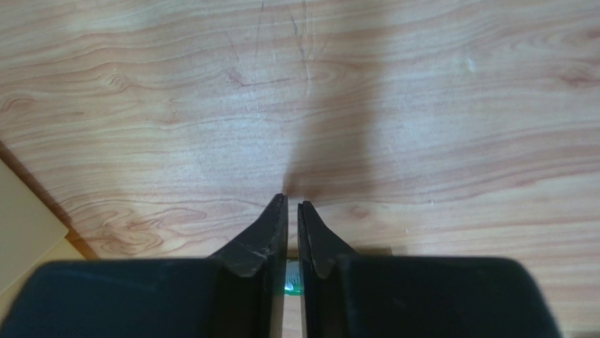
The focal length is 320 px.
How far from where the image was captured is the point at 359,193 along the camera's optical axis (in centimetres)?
14.8

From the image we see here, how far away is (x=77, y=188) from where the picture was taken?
172 millimetres

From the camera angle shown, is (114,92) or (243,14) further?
(114,92)

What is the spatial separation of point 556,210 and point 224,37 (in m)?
0.158

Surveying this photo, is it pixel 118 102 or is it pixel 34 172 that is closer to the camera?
pixel 118 102

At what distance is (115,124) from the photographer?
148mm

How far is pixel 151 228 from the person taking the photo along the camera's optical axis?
180 mm

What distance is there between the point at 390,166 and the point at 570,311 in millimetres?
129

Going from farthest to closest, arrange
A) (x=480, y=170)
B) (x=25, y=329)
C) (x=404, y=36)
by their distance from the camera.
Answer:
(x=480, y=170)
(x=404, y=36)
(x=25, y=329)

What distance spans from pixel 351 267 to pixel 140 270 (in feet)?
0.074

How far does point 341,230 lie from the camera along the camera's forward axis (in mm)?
161

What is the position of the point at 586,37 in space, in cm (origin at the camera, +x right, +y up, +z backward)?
(9.4, 4.3, -10.5)

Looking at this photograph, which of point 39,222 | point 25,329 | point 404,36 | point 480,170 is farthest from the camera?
point 39,222

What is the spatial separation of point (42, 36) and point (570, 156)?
8.77 inches

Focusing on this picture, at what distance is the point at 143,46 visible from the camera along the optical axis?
0.417 feet

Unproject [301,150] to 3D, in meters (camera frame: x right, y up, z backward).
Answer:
(0.000, 0.008, -0.141)

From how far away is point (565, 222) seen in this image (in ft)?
0.460

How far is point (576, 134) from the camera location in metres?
0.121

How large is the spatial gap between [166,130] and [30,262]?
10.3 centimetres

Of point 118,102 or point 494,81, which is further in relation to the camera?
point 118,102

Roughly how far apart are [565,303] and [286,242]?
0.490ft

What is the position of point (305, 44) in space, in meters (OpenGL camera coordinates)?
(0.002, 0.047, -0.119)

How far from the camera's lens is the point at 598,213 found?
136mm
